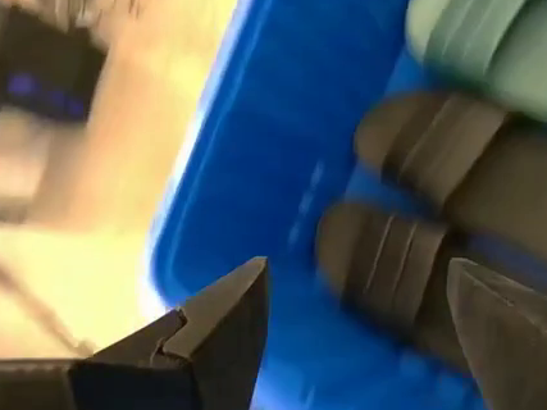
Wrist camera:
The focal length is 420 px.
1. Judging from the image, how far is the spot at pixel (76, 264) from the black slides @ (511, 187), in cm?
240.8 centimeters.
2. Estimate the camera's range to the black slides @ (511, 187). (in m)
0.317 meters.
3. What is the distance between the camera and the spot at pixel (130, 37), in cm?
262.2 centimeters.
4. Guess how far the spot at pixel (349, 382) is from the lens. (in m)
0.245 meters.
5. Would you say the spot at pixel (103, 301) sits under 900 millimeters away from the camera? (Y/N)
N.
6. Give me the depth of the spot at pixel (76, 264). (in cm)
235.3 centimeters.
